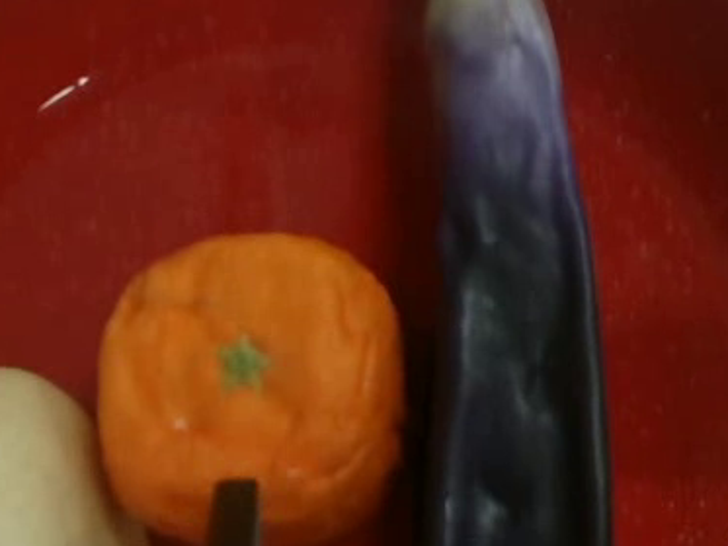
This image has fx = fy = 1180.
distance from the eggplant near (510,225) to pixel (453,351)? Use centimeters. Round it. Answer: 3
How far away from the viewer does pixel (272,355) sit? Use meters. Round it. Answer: 0.21
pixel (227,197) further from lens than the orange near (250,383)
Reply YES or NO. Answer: YES
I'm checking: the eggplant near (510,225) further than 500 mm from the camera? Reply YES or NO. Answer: NO
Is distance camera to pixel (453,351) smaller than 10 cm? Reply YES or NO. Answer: NO
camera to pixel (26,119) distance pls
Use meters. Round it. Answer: 0.26
